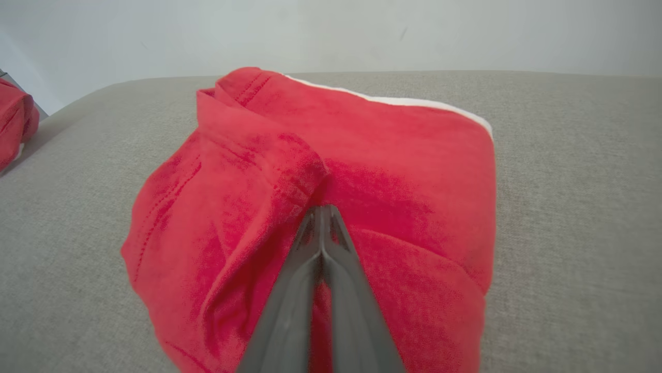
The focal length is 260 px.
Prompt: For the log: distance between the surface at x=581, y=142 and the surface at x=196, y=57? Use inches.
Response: 26.0 in

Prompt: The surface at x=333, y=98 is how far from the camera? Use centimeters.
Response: 15.8 cm

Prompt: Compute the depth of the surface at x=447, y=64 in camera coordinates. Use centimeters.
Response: 41.4 cm

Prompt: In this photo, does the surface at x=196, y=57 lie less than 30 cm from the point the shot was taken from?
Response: nope

